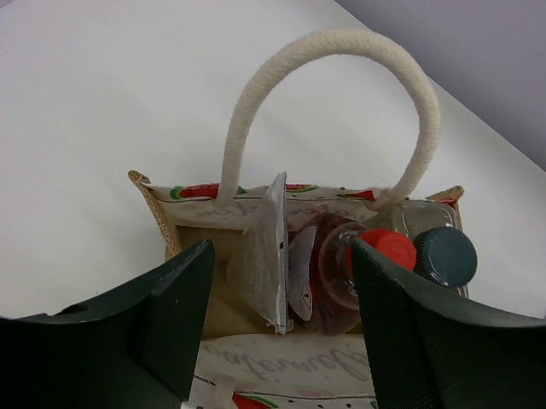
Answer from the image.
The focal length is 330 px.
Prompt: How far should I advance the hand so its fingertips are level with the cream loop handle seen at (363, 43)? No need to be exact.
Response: 0.05 metres.

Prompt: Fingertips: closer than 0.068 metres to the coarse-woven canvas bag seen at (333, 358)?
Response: No.

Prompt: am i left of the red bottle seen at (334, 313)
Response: Yes.

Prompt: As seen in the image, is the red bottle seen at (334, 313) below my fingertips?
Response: Yes.

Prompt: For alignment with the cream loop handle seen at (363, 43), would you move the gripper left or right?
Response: Right.

